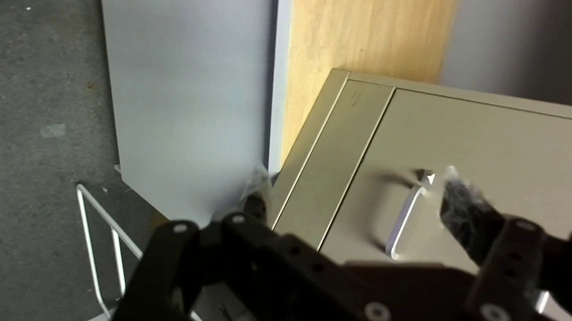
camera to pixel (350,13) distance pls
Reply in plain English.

Approximately 52 cm.

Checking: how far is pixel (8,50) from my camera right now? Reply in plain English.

The camera is 88 cm from pixel (8,50).

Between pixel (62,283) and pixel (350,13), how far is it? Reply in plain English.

Roughly 129 cm.

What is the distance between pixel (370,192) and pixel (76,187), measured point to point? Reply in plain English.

Just about 105 cm.

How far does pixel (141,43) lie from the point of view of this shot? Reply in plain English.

Looks like 73 cm.

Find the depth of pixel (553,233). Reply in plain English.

Maybe 32 cm.

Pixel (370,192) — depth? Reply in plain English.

Somewhere near 45 cm.

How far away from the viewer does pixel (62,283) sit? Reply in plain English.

It's about 116 cm away.

